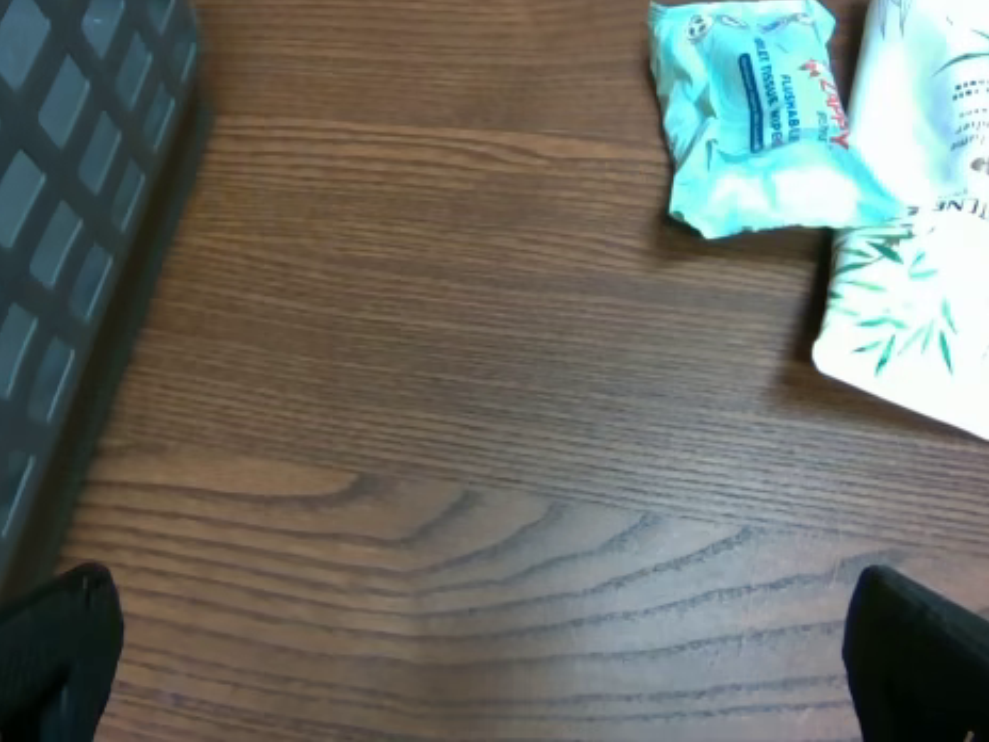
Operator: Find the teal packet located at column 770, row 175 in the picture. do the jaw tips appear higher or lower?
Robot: Lower.
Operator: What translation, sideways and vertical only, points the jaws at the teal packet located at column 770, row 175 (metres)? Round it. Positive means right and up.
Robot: [0.11, 0.02]
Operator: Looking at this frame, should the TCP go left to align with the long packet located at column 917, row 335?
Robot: No.
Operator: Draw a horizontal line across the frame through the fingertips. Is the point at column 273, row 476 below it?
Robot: No.
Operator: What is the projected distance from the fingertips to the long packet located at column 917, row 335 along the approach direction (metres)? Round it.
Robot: 0.14
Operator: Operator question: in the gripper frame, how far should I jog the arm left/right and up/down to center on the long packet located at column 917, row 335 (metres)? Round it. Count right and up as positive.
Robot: [0.15, -0.02]
